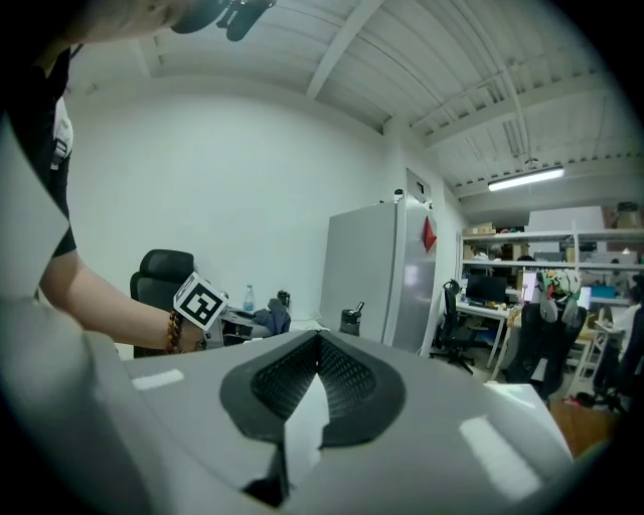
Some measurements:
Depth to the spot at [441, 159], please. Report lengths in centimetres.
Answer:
176
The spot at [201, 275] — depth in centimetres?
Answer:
79
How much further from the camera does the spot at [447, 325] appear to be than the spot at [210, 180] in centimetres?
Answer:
59
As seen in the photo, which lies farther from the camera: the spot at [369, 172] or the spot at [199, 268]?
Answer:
spot at [369, 172]
